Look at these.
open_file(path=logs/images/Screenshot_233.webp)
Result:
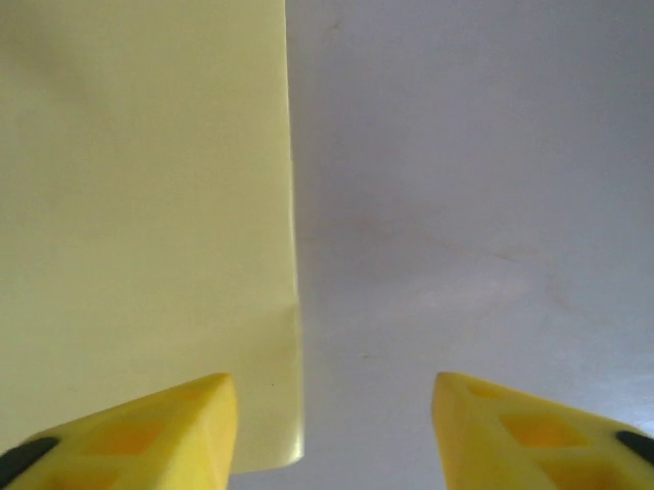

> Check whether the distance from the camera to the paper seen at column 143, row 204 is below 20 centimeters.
Yes
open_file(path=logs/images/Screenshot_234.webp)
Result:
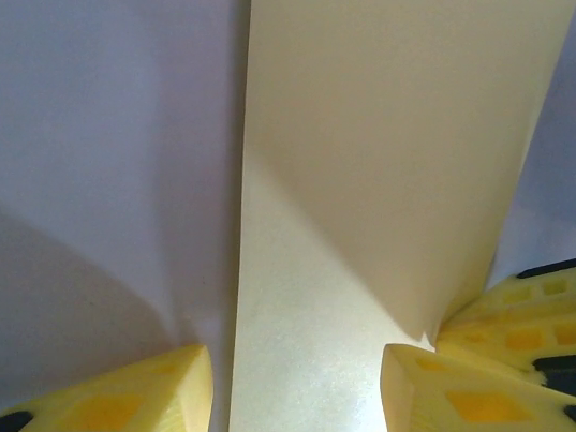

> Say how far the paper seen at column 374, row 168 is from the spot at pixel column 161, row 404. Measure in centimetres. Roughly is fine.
Approx. 7 centimeters
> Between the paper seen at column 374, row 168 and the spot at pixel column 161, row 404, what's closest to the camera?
The spot at pixel column 161, row 404
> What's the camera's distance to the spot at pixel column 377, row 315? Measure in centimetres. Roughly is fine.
Approx. 13 centimeters
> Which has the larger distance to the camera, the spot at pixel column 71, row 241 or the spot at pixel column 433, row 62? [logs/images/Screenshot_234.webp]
The spot at pixel column 433, row 62
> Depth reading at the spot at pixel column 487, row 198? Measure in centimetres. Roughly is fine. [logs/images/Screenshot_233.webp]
Approx. 12 centimeters
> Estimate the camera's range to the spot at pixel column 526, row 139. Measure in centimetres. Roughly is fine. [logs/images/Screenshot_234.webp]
Approx. 14 centimeters
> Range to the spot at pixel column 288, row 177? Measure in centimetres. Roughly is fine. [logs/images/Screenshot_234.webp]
Approx. 9 centimeters
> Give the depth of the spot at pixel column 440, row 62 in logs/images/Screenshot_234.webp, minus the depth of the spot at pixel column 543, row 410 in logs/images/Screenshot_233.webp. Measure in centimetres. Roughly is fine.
4 centimeters
